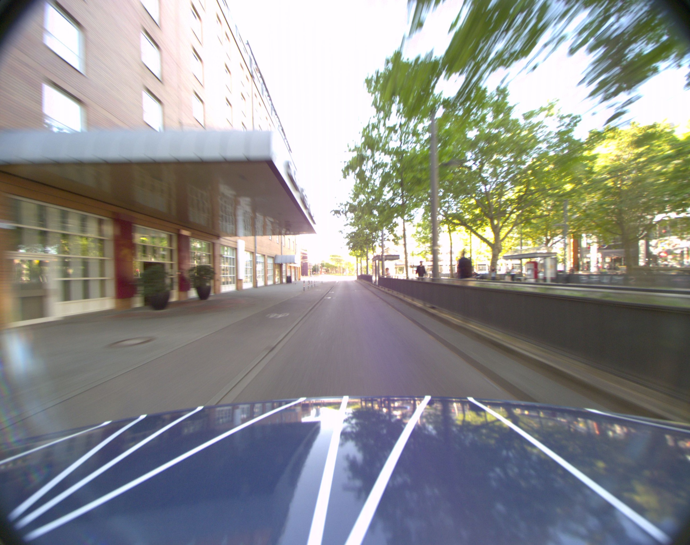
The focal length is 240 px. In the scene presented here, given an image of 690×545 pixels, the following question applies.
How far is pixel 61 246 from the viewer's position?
8.48 meters

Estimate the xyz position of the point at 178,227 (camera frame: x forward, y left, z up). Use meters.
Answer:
(13.61, 9.44, 2.69)

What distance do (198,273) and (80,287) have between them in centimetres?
487

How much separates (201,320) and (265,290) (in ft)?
44.5

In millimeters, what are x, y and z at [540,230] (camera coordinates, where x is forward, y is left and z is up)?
(38058, -30466, 7065)

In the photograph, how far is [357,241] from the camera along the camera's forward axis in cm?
2438

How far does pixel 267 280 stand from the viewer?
2947 cm

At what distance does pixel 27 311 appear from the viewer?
24.6 ft

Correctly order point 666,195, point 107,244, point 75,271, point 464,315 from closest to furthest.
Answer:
point 464,315 → point 75,271 → point 107,244 → point 666,195

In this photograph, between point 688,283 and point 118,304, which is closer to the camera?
point 118,304

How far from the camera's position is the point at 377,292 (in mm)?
18202

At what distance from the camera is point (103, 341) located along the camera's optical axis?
20.2ft

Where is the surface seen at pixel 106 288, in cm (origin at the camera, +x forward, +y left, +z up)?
(974, 963, -52)

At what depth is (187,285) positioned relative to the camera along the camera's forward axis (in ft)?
46.0

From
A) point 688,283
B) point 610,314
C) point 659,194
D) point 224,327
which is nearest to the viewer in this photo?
point 610,314

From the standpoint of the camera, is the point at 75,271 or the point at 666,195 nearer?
the point at 75,271

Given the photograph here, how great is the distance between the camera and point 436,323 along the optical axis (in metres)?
6.51

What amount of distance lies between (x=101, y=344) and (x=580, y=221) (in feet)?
148

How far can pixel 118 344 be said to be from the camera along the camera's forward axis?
589cm

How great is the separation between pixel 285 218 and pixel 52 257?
8.06m

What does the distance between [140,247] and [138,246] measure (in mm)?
157

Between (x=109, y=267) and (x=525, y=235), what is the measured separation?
183 ft

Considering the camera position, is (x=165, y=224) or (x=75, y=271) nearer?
(x=75, y=271)
